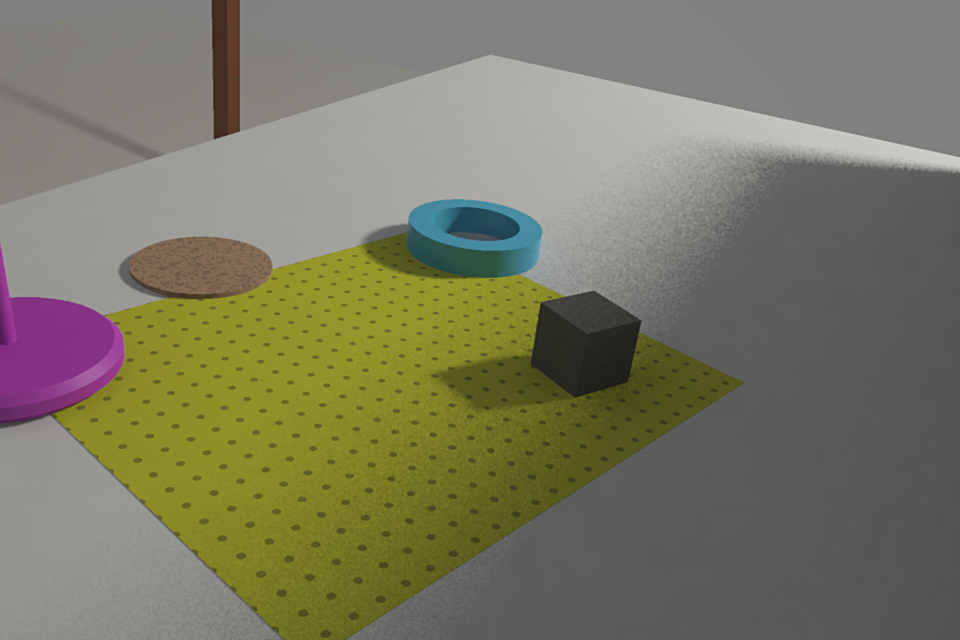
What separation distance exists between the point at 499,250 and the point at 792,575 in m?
0.357

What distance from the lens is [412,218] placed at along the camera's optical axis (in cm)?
78.1

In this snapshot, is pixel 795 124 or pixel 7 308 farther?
pixel 795 124

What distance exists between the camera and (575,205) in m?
0.930

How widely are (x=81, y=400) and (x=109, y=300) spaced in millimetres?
134

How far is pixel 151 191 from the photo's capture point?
2.731ft

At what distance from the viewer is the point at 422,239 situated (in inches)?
29.69

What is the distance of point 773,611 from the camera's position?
44.7 centimetres

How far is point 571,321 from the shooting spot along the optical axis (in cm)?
59.2

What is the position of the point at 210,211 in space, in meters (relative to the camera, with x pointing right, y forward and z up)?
(-0.235, 0.807, 0.094)

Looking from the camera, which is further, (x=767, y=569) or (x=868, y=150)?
(x=868, y=150)

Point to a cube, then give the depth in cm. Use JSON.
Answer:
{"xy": [585, 342], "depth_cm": 58.2}

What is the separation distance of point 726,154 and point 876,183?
0.594ft

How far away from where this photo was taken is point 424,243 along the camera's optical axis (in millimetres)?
754

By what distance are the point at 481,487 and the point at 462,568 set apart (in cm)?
6.5

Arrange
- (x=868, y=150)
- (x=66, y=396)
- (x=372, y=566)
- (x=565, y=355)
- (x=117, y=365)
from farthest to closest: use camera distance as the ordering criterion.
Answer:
(x=868, y=150)
(x=565, y=355)
(x=117, y=365)
(x=66, y=396)
(x=372, y=566)

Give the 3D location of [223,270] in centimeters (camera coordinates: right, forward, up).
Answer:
(-19.3, 69.7, 3.7)

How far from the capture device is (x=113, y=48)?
517.7cm
